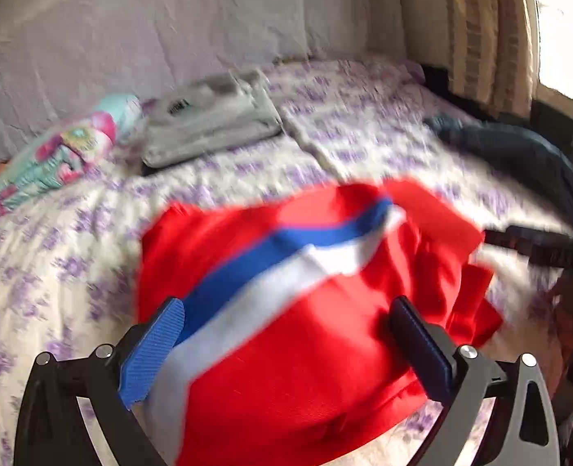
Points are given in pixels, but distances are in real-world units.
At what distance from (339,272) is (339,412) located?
2.56 inches

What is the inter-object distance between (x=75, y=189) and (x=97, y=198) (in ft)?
0.260

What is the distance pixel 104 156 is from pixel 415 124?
28.54 inches

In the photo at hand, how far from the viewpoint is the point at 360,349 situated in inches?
3.50

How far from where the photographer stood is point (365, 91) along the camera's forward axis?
0.673 m

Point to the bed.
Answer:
[64, 256]

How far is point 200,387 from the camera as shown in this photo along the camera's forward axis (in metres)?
0.088

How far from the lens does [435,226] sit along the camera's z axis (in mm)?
137

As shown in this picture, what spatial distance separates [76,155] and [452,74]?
39.57 inches

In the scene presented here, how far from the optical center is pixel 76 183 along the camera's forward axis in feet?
1.144

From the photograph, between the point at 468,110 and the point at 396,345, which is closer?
the point at 396,345

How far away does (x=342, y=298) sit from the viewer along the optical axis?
0.108 metres

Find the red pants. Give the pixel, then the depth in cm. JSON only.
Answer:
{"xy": [309, 329], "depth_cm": 9.6}

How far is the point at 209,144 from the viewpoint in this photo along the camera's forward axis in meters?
0.385

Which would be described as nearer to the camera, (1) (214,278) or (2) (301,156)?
(1) (214,278)

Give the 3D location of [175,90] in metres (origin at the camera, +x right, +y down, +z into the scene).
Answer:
(-0.232, -0.295, 0.425)

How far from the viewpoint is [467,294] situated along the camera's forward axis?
122 millimetres

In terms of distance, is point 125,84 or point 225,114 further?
point 125,84

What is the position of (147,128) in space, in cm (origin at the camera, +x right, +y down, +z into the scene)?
(-25.5, -19.0, 38.3)
